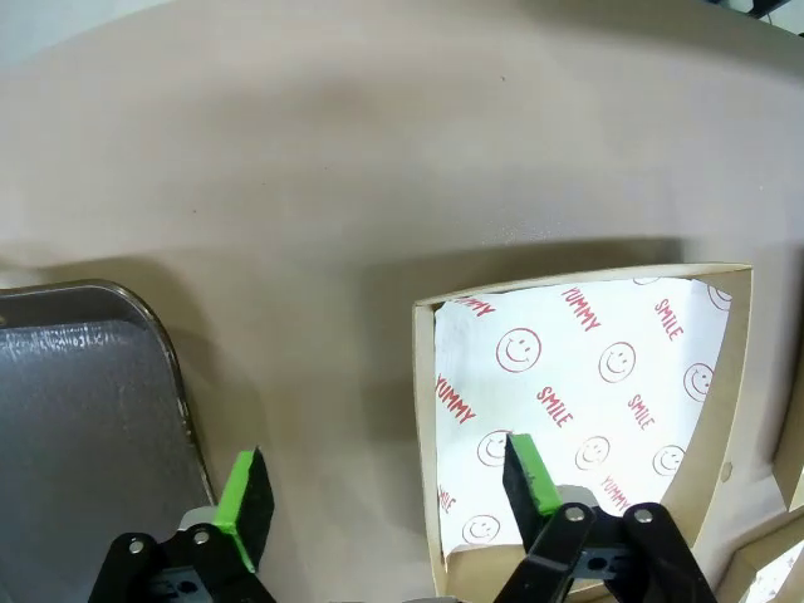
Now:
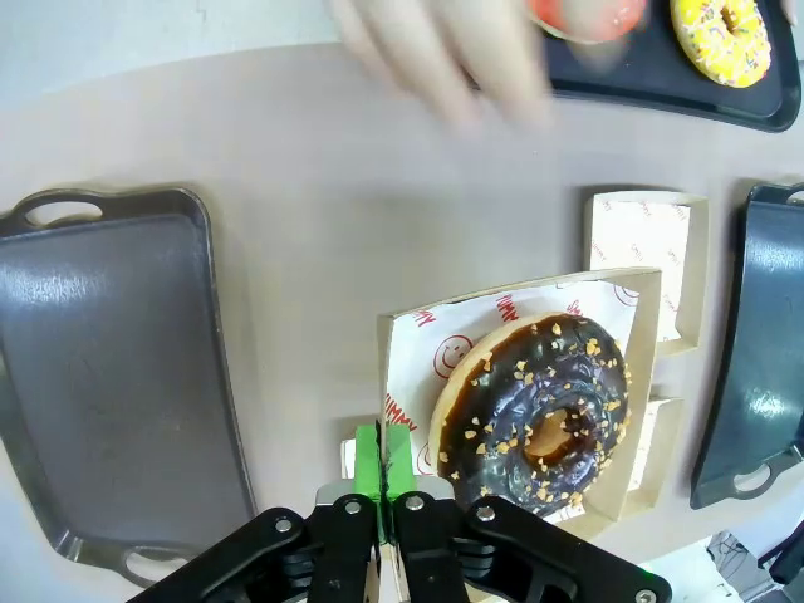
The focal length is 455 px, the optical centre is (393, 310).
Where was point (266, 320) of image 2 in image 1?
[317, 501]
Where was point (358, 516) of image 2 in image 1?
on the gripper
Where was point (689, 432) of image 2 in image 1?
out of view
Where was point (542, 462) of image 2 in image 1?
out of view
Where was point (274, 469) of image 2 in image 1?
out of view
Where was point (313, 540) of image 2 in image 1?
on the gripper
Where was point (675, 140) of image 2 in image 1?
out of view
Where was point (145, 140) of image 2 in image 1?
[63, 172]
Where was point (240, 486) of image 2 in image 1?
out of view
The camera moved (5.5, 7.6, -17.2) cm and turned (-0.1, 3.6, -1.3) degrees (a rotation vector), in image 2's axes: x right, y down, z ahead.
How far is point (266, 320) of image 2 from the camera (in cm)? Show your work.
Match in image 1: (317, 501)
Lens distortion: too large to triangulate
Depth by eye: about 36.1 cm
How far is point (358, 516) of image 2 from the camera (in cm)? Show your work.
Match in image 1: it moves with the camera, so can't triangulate
Depth by eye: about 9.6 cm
